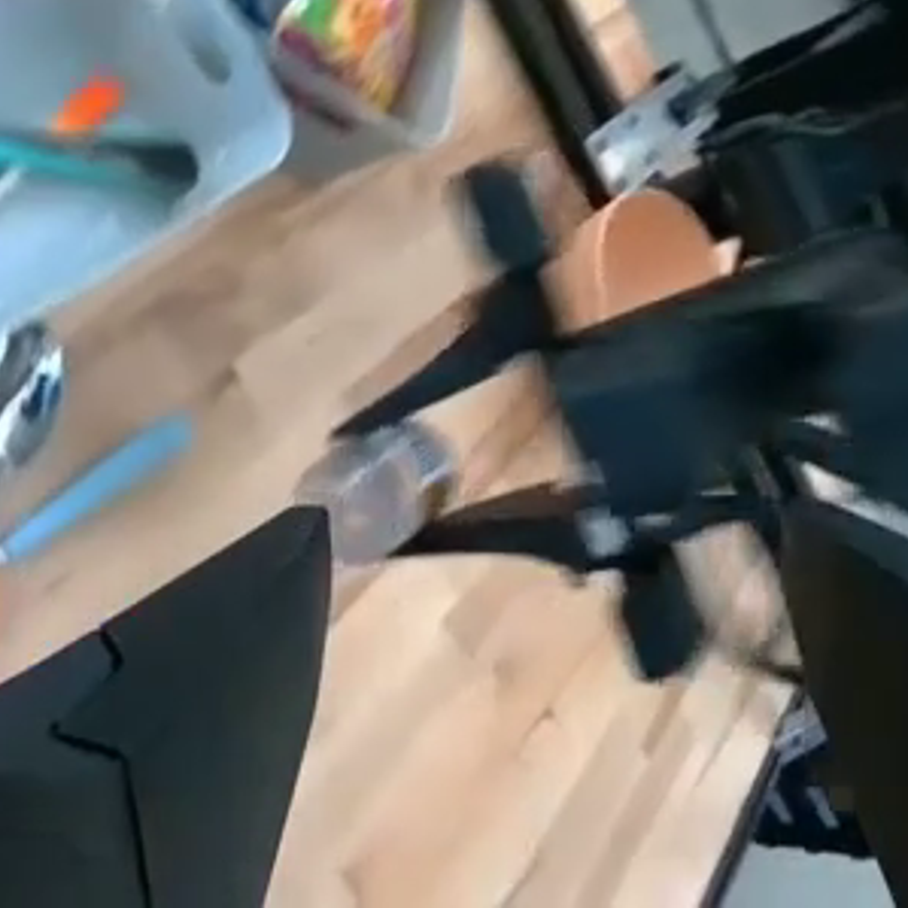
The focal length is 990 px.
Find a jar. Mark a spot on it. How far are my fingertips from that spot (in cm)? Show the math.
Where the fingertips would meet: pixel (564, 542), depth ≈ 11.0 cm
Jar: pixel (381, 484), depth ≈ 33.7 cm
Forward = object depth - fingertip depth = 33.7 - 11.0 = 22.7 cm
Right of the fingertips ≈ -4.2 cm
Down from the fingertips ≈ 2.0 cm
Distance = √(forward² + right² + down²) = √(22.7² + (-4.2)² + 2.0²) = 23.2 cm
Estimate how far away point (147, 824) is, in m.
0.062
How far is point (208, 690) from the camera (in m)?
0.071
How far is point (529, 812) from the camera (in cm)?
53.7
